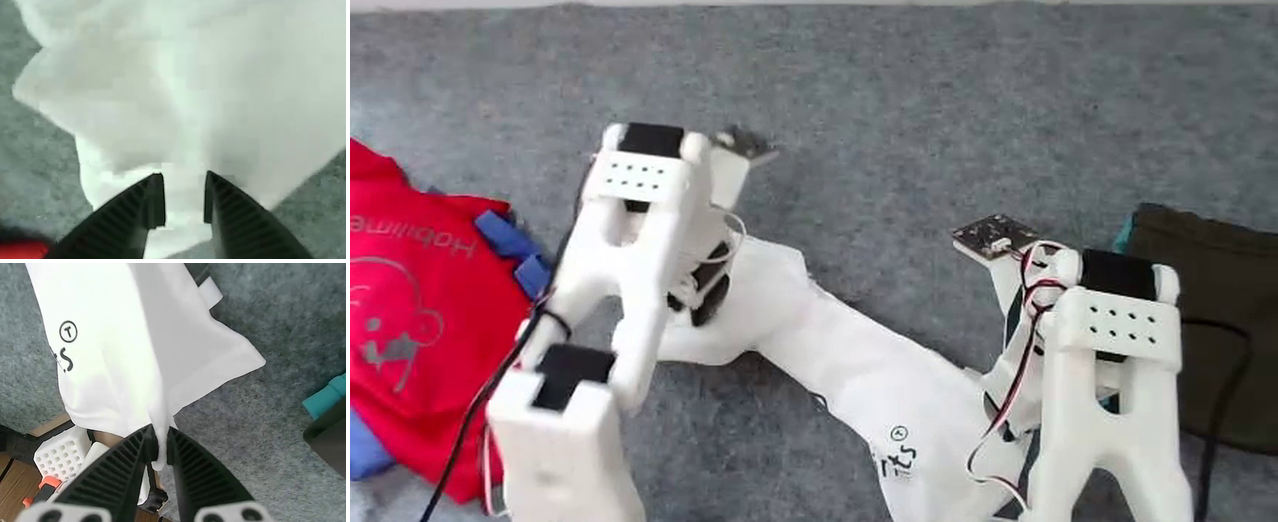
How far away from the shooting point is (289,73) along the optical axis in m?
0.147

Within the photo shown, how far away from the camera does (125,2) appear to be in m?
0.127

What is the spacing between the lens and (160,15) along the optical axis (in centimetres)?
13.0

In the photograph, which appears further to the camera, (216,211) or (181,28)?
(181,28)

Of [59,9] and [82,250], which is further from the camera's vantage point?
[59,9]

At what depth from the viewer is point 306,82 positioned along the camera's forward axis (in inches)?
5.85

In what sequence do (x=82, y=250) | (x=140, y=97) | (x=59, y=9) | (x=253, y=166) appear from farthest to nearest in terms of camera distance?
(x=253, y=166) → (x=140, y=97) → (x=59, y=9) → (x=82, y=250)

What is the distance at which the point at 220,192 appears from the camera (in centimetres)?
12.0

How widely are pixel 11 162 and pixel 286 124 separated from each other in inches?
5.14

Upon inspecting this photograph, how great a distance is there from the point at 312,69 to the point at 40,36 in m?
0.111

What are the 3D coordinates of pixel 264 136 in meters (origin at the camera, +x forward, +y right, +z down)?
(0.164, 0.044, 0.003)

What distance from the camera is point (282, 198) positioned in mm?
188

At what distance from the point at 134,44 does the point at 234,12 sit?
1.60 inches

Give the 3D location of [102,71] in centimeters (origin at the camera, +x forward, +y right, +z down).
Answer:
(14.2, -2.9, -2.4)

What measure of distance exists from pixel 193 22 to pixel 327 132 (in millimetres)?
84

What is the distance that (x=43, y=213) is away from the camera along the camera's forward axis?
0.613 ft

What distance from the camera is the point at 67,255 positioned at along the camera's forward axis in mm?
90

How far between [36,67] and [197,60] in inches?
2.53

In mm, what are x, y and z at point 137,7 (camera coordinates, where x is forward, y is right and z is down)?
(128, -13, -45)

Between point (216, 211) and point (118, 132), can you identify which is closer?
point (216, 211)

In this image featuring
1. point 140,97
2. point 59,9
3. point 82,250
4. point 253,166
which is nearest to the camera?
point 82,250

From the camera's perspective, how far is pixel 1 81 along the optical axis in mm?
143
